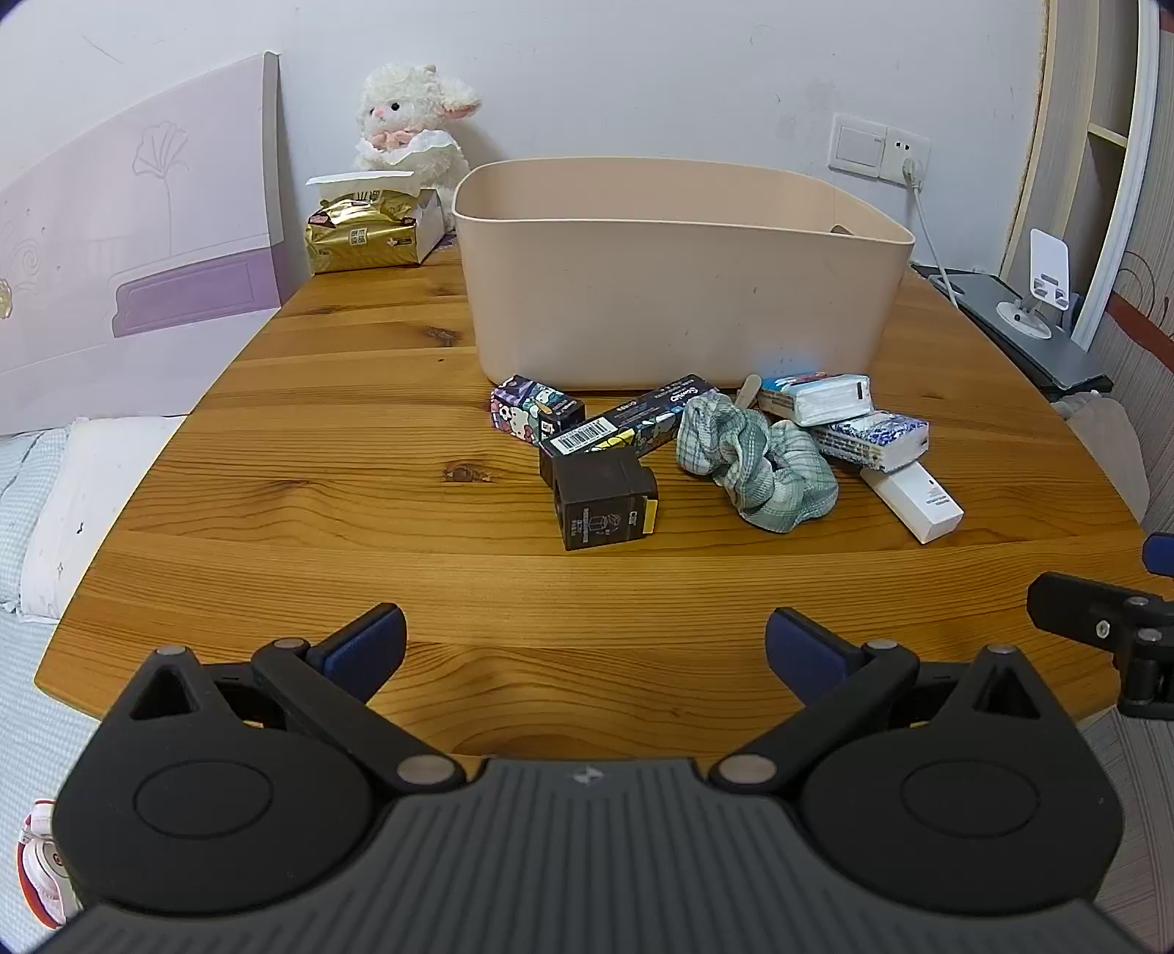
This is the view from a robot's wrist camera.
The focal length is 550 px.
Question: Is the small patterned box seen at x=533, y=408 more than 0.5 inches in width? (yes/no)
Answer: Yes

Question: Say how far the plush lamb seen at x=412, y=118 is from the beige plastic bin seen at x=683, y=294. (Unit: inches) Roughly is fine. Just the number.
Answer: 19

Question: If I'm looking through this camera, how far away is the small patterned box seen at x=533, y=408? (Unit: inches) Roughly is fine. Just the number.
Answer: 12

Question: What distance separates the green checked scrunchie from the camera? (Unit: inches) Roughly is fine. Just the number.
Answer: 9

Question: The barcode seen at x=582, y=437 from the wooden table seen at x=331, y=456, distance? (Unit: inches) Roughly is fine. Just the number.
Answer: 6

Question: What's the z-distance of the gold tissue box seen at x=371, y=228 from the camera? (Unit: inches) Roughly is fine. Just the number.
Answer: 20

